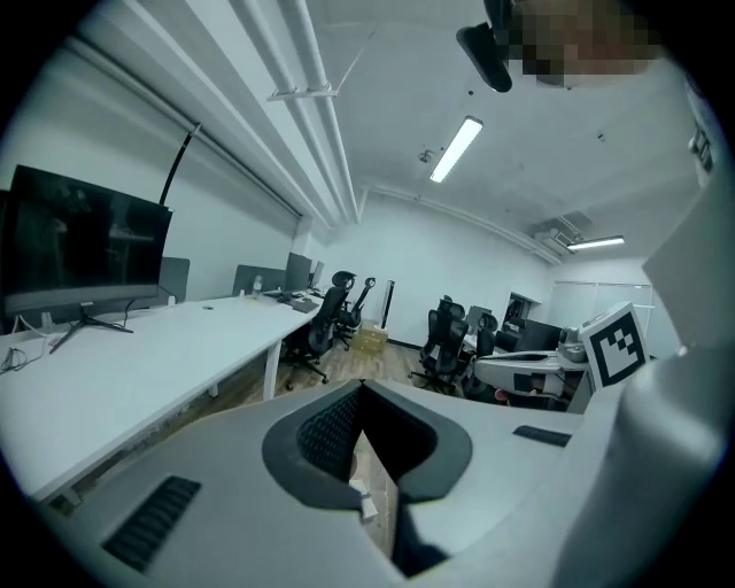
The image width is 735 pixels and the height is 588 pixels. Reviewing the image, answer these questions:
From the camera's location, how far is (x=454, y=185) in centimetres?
270.4

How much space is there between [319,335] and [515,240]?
413.0cm

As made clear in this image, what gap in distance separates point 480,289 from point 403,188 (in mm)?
2531

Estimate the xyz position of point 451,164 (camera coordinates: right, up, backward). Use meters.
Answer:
(1.115, 1.664, -1.778)

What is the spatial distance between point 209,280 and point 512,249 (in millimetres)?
5049

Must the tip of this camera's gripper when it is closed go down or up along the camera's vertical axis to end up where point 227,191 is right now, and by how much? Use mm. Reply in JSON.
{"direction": "up", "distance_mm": 841}

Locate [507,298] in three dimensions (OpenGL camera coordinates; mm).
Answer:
(3127, -90, -3186)

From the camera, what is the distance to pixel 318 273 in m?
2.63

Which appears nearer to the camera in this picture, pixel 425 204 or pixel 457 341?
pixel 457 341

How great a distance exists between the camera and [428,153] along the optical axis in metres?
1.83

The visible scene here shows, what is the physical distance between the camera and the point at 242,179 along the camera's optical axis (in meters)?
1.09

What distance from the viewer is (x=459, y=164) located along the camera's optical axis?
2.15m

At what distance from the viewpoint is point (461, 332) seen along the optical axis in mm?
1620

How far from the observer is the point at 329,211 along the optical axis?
2.51 meters

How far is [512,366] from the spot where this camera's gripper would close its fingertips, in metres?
0.15

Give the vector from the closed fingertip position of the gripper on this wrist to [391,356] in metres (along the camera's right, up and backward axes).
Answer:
(0.429, -1.007, -2.691)

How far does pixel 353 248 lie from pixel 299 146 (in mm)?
2105

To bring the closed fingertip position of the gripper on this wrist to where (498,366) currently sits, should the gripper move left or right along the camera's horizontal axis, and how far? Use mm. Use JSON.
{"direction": "right", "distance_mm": 137}

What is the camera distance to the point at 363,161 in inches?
102.70

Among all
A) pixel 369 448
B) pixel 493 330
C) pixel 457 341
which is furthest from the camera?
pixel 457 341

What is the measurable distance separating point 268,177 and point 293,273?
3.004 ft

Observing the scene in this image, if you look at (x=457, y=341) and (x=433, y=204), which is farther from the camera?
(x=433, y=204)

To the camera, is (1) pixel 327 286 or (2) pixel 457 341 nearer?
(2) pixel 457 341

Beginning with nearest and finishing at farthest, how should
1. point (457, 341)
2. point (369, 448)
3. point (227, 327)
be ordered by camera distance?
point (227, 327), point (369, 448), point (457, 341)

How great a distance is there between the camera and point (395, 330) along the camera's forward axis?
334.3 centimetres

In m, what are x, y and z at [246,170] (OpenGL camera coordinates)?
(-0.961, 1.002, -1.056)

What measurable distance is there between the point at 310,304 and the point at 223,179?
1.27 metres
